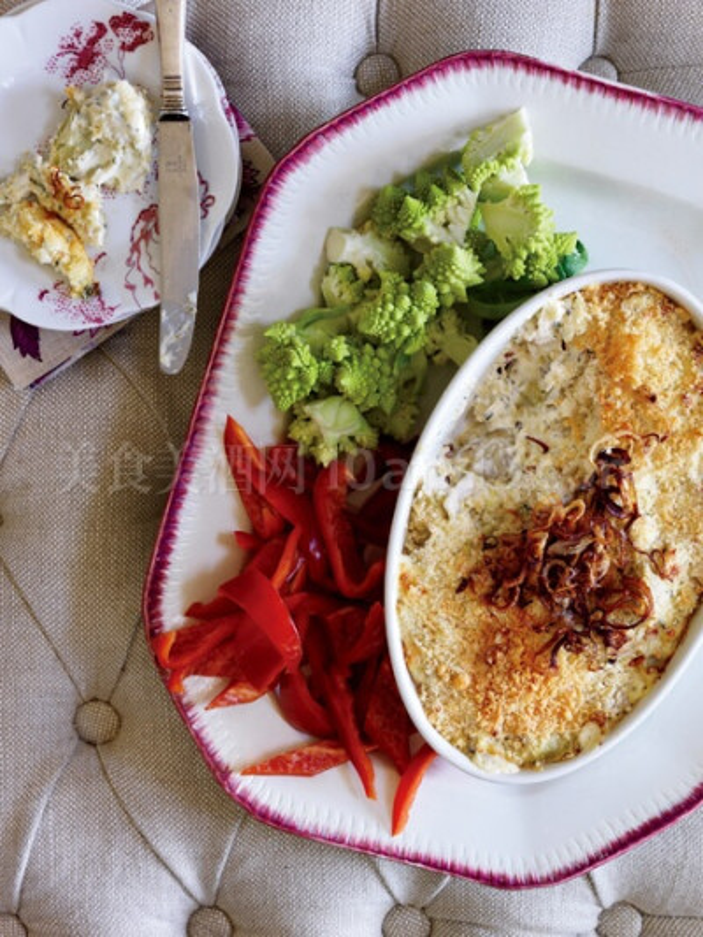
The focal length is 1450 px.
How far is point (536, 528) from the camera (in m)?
0.583
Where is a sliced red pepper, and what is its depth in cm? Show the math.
Location: (340, 707)
Endpoints: (311, 623), (375, 798)
Span in pixels = sqrt((375 - 311)^2 + (798 - 623)^2) = 186 px
Physical span: about 8.1 cm
Distance from the camera = focal length * physical span / span in pixels = 1450 * 8.1 / 186 = 63.1 cm
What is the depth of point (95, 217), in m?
0.624
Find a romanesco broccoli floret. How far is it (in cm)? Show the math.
Location: (426, 210)
Endpoints: (371, 218), (475, 201)
Span in pixels = sqrt((475 - 371)^2 + (218 - 201)^2) = 105 px
Physical span: about 4.4 cm
Distance from the camera = focal length * physical span / span in pixels = 1450 * 4.4 / 105 = 60.8 cm
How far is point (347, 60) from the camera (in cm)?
65.6
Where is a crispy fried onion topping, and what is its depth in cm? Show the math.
Location: (577, 563)
Endpoints: (531, 626), (635, 491)
Span in pixels = sqrt((635 - 531)^2 + (626 - 491)^2) = 170 px
Physical span: about 6.9 cm
Distance from the camera = focal length * physical span / span in pixels = 1450 * 6.9 / 170 = 58.9 cm
